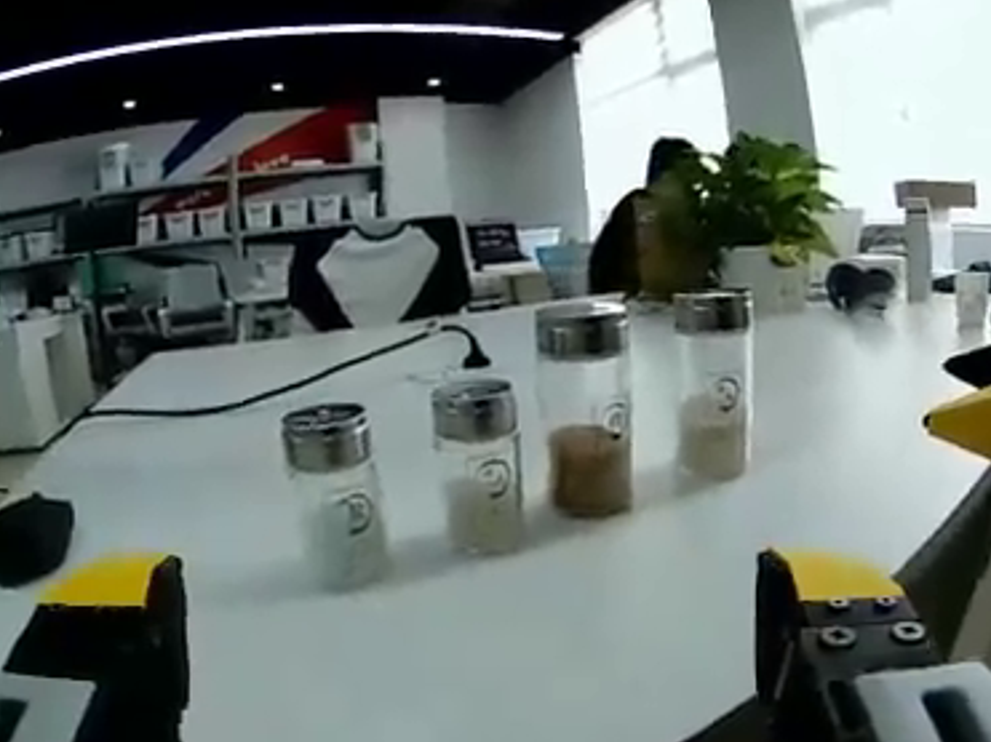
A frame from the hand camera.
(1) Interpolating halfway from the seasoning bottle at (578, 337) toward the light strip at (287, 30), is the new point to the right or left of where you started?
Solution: left
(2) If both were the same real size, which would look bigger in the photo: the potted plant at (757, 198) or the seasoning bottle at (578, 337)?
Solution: the seasoning bottle
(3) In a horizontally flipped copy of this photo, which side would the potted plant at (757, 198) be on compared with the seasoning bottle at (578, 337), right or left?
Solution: left
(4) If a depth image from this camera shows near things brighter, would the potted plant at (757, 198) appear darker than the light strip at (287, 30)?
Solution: no
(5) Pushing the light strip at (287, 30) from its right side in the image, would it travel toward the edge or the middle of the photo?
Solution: the edge
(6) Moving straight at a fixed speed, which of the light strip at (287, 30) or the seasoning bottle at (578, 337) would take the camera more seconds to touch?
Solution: the light strip
